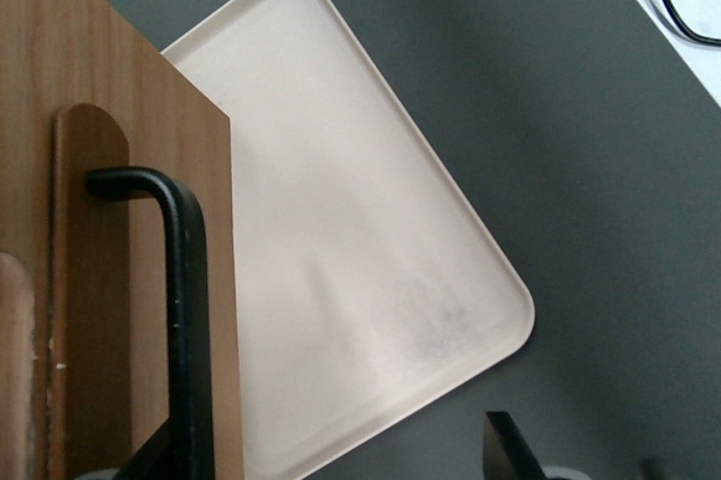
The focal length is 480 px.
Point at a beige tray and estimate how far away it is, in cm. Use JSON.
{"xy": [350, 243], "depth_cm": 39.2}
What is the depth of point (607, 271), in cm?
35.3
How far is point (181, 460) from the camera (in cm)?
12.2
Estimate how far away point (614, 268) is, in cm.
35.2
